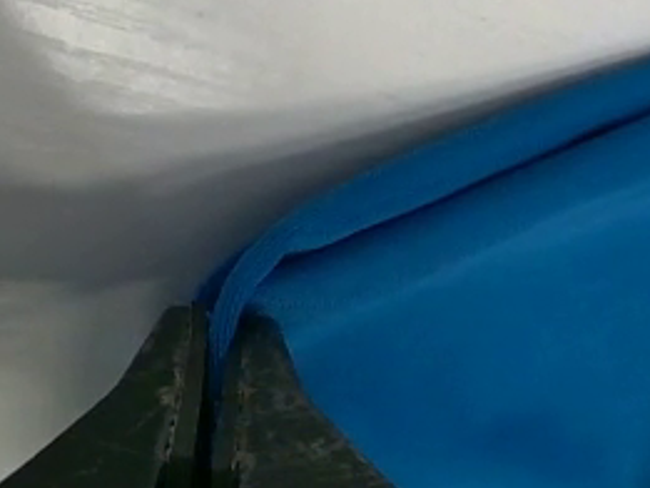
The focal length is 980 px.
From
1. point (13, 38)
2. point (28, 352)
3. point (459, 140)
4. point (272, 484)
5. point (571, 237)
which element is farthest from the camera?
point (571, 237)

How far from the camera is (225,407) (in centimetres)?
10.1

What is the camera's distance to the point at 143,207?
14.8 cm

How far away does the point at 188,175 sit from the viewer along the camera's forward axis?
14.9 centimetres

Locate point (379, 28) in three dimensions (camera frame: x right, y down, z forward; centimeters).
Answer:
(0.8, -3.4, 15.3)

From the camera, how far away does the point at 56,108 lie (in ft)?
0.421

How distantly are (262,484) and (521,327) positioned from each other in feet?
0.464

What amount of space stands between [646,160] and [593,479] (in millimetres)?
134

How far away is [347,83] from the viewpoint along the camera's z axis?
157mm

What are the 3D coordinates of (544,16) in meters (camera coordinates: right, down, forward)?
(0.039, -0.040, 0.174)

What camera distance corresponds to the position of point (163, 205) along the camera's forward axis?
0.493 feet

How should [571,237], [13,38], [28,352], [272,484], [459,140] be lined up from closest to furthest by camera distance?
[272,484] < [13,38] < [28,352] < [459,140] < [571,237]

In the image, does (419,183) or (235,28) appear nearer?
(235,28)

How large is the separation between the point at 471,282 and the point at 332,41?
63mm

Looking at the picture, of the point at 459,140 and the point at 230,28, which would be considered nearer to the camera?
the point at 230,28

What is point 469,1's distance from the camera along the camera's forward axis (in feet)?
0.528

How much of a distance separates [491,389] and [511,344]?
1.4cm

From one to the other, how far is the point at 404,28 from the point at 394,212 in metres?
0.033

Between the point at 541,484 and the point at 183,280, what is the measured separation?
0.156m

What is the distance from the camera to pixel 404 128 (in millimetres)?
172

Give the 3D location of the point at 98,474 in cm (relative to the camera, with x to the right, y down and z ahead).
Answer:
(-2.0, 2.0, 8.3)

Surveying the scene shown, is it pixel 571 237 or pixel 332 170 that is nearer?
pixel 332 170

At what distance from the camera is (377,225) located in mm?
173
